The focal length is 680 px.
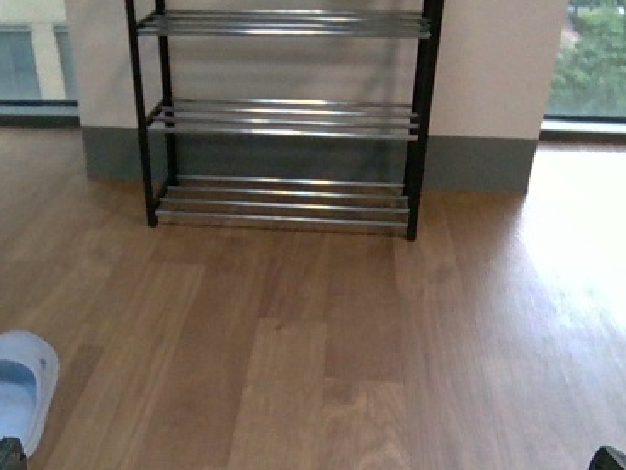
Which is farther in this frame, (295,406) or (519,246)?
(519,246)

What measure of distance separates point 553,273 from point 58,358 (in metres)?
0.80

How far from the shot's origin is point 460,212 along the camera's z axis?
4.493ft

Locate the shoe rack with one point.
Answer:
(286, 65)

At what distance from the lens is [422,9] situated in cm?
130.7

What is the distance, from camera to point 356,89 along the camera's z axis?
1411mm

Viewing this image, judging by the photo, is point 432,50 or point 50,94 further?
point 50,94

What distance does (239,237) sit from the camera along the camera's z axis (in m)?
1.24

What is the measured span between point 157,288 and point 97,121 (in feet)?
1.77

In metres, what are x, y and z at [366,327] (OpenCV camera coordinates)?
(0.077, 0.137, 0.996)

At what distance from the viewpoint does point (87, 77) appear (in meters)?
1.41

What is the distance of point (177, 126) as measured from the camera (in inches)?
55.59

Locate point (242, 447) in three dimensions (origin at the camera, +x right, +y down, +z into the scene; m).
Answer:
(-0.082, 0.247, 0.767)

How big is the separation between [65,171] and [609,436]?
1204mm

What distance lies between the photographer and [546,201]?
1421 mm

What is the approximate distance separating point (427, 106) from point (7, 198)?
2.798ft

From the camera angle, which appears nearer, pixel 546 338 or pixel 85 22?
pixel 546 338

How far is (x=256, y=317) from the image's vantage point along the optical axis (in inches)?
39.63
